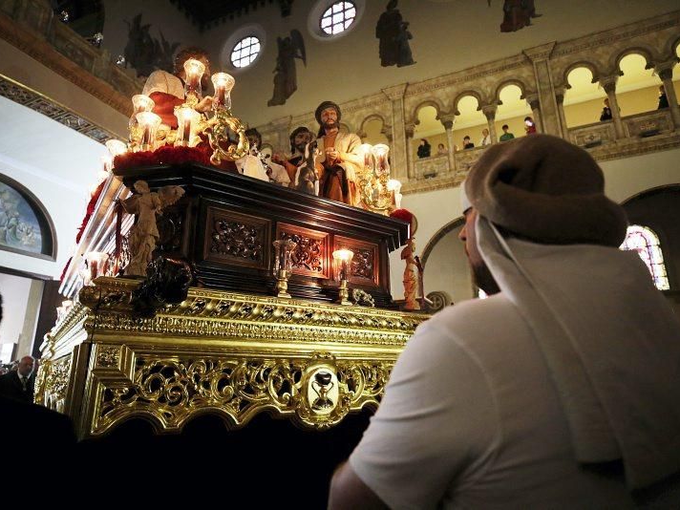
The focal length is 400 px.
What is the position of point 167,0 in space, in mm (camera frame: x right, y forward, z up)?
(-5578, 12836, 8228)

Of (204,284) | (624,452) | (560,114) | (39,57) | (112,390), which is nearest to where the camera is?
(624,452)

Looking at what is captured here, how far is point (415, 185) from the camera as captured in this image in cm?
1010

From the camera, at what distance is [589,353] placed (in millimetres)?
572

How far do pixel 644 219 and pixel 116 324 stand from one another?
39.9 ft

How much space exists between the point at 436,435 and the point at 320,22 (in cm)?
1433

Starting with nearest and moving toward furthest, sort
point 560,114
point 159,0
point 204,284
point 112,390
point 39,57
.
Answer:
point 112,390 < point 204,284 < point 39,57 < point 560,114 < point 159,0

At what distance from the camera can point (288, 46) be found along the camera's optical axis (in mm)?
12693

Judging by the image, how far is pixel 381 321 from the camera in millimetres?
1700

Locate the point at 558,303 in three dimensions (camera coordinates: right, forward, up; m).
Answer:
(0.33, 0.61, -0.07)

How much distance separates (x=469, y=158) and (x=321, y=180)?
806 centimetres

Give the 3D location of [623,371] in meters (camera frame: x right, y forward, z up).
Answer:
(0.40, 0.57, -0.16)

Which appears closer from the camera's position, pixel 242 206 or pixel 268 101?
pixel 242 206

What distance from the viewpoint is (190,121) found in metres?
2.18

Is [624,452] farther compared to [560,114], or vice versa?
[560,114]

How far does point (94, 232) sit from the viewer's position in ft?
9.33

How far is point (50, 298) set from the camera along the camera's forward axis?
31.4 ft

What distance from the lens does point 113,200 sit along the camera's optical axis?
2.38m

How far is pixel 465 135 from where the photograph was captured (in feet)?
44.6

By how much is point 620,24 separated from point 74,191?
14.0 m

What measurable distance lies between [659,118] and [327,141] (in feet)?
29.6

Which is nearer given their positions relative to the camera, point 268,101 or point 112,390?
point 112,390

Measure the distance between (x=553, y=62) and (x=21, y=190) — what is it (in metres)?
13.2
